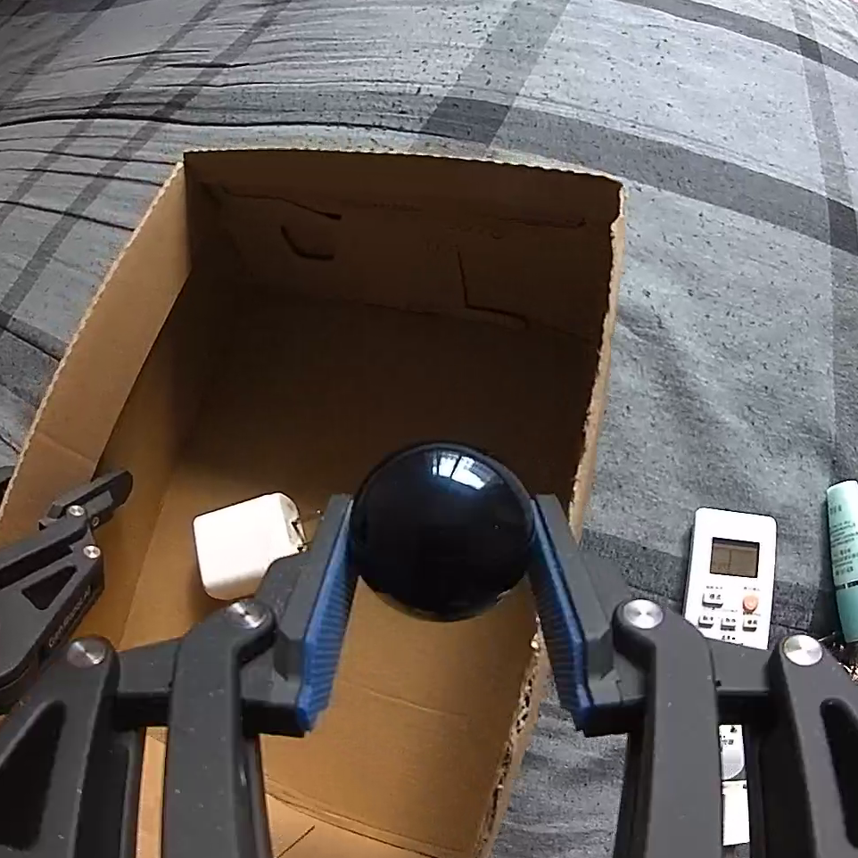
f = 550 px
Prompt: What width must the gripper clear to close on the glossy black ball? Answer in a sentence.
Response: The estimated width of the glossy black ball is 3.5 cm.

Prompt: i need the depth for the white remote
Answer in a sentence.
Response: Relative to the camera, the white remote sits at a depth of 23.5 cm.

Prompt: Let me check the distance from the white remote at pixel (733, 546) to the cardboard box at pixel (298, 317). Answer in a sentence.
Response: The real-world distance between the white remote at pixel (733, 546) and the cardboard box at pixel (298, 317) is approximately 27.5 cm.

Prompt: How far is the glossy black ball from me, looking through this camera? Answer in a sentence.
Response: In camera coordinates, the glossy black ball has a depth of 9.8 cm.

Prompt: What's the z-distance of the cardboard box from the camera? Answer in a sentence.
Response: The estimated depth of the cardboard box from the camera is 32.4 cm.

